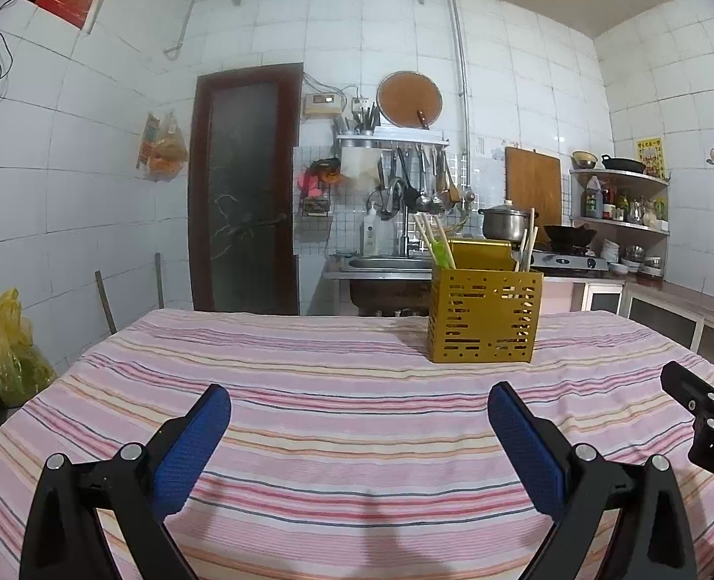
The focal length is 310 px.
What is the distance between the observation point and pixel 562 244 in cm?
139.0

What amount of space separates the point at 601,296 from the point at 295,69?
6.720 ft

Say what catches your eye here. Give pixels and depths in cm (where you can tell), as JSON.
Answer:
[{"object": "yellow slotted utensil holder", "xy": [484, 318], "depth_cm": 39.6}, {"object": "dark door", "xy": [242, 188], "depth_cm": 160.7}, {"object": "sink", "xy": [388, 265]}, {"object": "yellow bag", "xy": [17, 351]}, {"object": "green-handled utensil", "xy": [442, 254], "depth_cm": 38.5}, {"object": "pink striped cloth", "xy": [357, 432], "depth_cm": 26.3}]

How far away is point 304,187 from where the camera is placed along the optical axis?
1577 millimetres

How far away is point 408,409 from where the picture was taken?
0.984 feet

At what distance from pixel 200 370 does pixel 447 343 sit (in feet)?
1.070

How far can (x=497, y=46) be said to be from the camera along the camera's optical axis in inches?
57.13

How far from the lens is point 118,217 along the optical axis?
4.001 ft

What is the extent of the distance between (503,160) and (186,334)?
6.046 feet

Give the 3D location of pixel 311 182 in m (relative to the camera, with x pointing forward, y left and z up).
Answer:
(1.563, 0.238, 0.560)

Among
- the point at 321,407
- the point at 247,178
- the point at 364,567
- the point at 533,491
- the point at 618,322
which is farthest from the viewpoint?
the point at 247,178

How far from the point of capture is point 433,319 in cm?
43.2

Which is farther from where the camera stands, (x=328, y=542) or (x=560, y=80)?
(x=560, y=80)

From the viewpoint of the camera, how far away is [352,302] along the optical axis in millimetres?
1309

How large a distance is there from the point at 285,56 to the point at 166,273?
4.879 feet

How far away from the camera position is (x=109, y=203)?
1127mm

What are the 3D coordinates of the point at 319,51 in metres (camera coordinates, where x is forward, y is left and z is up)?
(1.434, 0.218, 1.396)

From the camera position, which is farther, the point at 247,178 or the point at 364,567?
the point at 247,178
